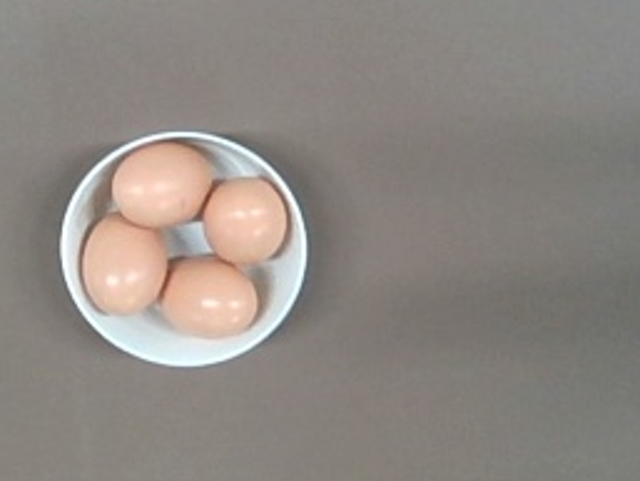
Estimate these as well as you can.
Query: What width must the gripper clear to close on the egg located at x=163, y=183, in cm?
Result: About 4.4 centimeters.
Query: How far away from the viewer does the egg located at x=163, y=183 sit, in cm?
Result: About 45.6 centimeters.
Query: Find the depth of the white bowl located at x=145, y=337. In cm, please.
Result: About 48.5 centimeters.
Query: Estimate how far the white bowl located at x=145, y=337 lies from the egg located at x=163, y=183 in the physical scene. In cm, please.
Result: About 8.3 centimeters.
